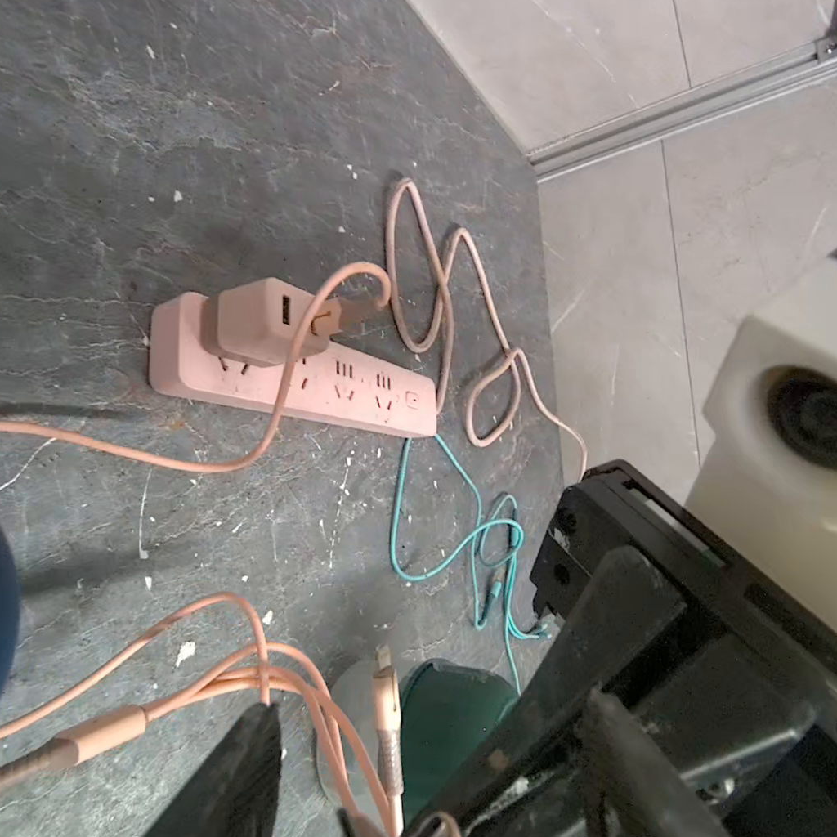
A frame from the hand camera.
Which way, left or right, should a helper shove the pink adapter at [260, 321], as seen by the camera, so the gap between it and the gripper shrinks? right
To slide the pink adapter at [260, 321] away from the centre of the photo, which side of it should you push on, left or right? right
